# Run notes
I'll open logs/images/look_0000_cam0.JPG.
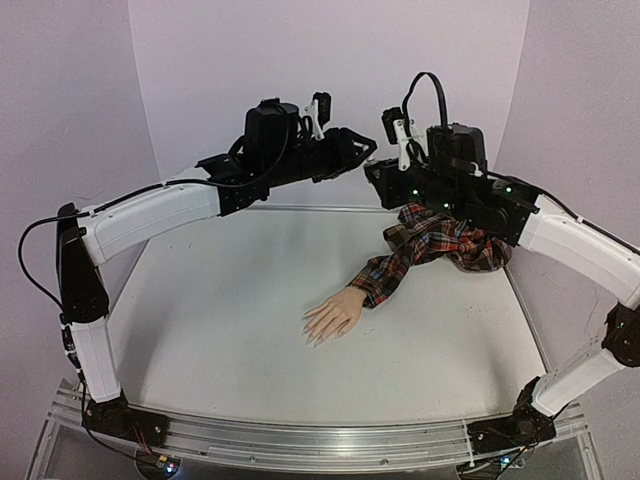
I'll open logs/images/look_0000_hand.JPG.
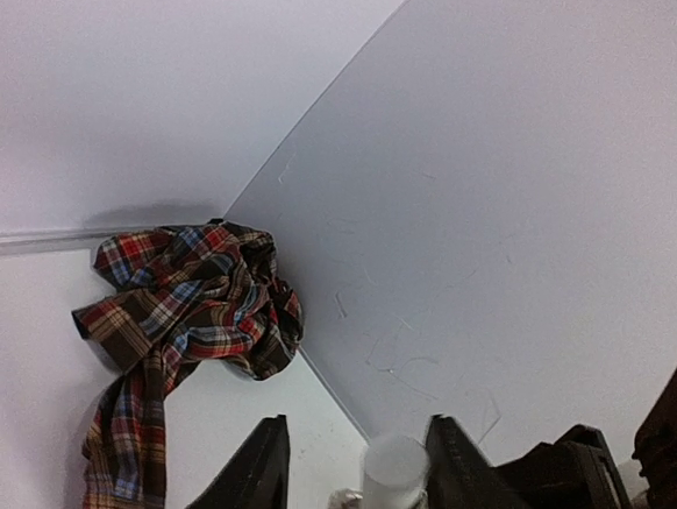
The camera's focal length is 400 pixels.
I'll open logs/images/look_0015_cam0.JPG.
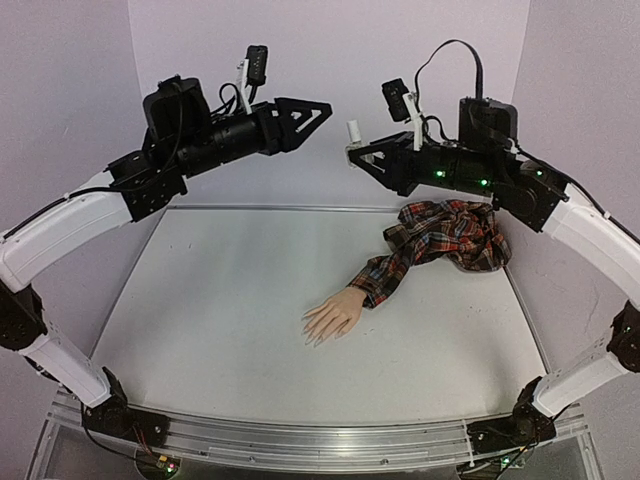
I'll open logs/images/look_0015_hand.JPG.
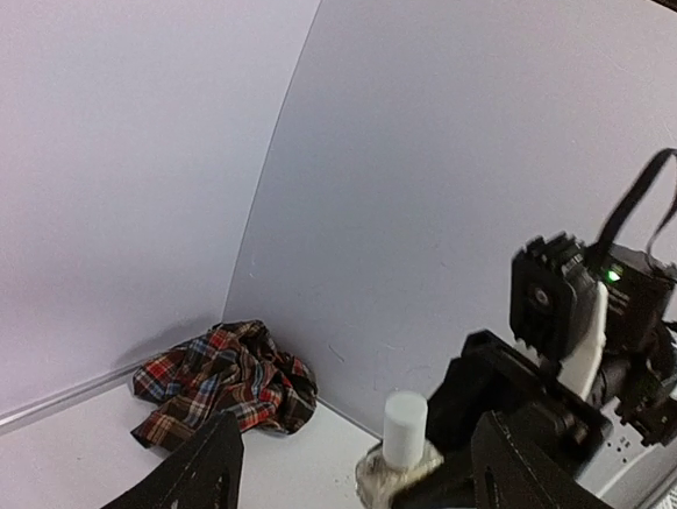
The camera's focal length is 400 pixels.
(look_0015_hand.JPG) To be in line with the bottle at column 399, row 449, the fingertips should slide 1.4 cm to the right.
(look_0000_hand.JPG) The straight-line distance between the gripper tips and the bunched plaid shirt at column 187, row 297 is 44.3 cm.
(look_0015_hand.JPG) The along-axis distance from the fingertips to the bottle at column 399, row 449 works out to 2.4 cm.
